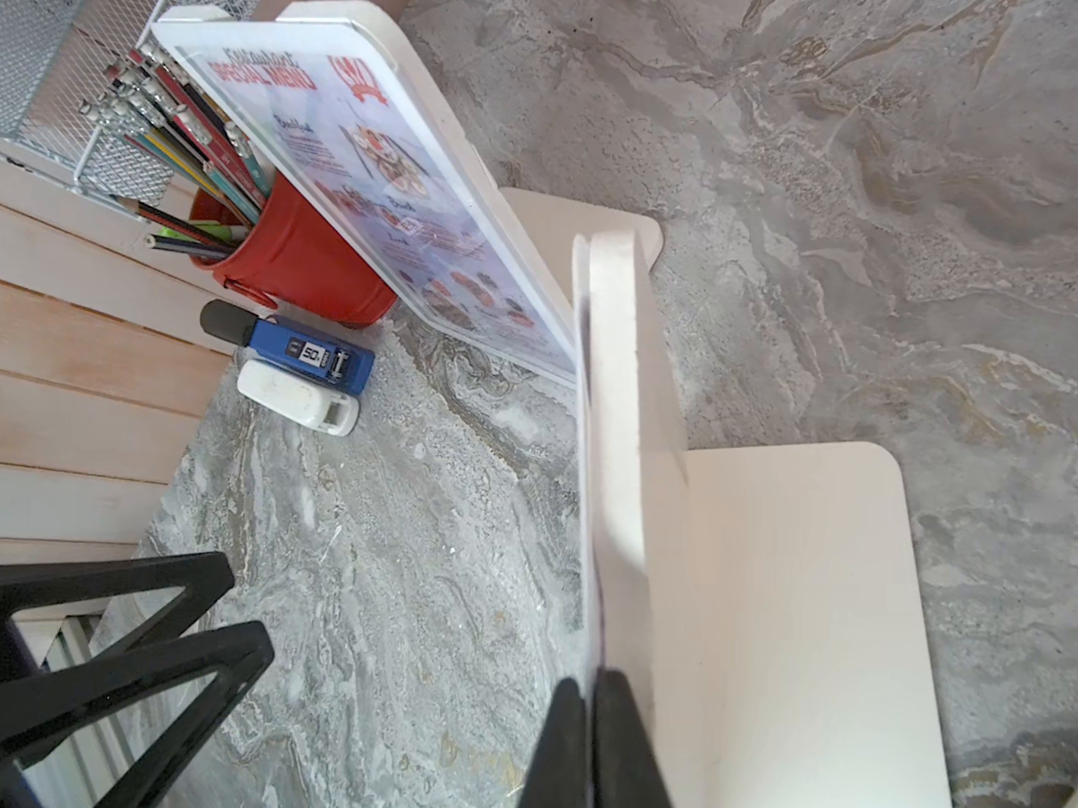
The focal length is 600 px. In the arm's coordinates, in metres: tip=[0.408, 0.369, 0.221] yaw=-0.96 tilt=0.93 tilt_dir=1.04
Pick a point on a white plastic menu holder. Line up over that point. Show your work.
White plastic menu holder: at (752, 589)
Where the gripper would land: (627, 715)
Gap right in the image ≈ -0.034 m, ignoring height (the point only appears right of the landing spot because of the viewpoint)
Gap up in the image ≈ 0.021 m
Image right, in the arm's axes = (cos(yaw), sin(yaw)) = (cos(-0.96), sin(-0.96)) = (0.574, -0.819)
Image up, in the arm's axes = (-sin(yaw), cos(yaw)) = (0.819, 0.574)
Move = gap right × image right + gap up × image up = -0.034 × (0.574, -0.819) + 0.021 × (0.819, 0.574) = (-0.002, 0.040) m
Target = tip + move = (0.408, 0.369) + (-0.002, 0.040) = (0.406, 0.409) m
Length of the move = √((-0.002)² + 0.040²) = 0.040 m
Lined up before moving (within 0.02 m)? 0.040 ≥ 0.02, so no
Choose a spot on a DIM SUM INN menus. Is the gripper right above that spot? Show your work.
DIM SUM INN menus: at (318, 80)
Where the gripper would land: (627, 715)
Gap right in the image ≈ -0.123 m
Gap up in the image ≈ 0.180 m
Image right, in the arm's axes = (cos(yaw), sin(yaw)) = (cos(-0.96), sin(-0.96)) = (0.574, -0.819)
Image up, in the arm's axes = (-sin(yaw), cos(yaw)) = (0.819, 0.574)
Move = gap right × image right + gap up × image up = -0.123 × (0.574, -0.819) + 0.180 × (0.819, 0.574) = (0.077, 0.204) m
Target = tip + move = (0.408, 0.369) + (0.077, 0.204) = (0.485, 0.573) m
Length of the move = √(0.077² + 0.204²) = 0.218 m
Lined up (within 0.02 m)? 0.218 ≥ 0.02, so no
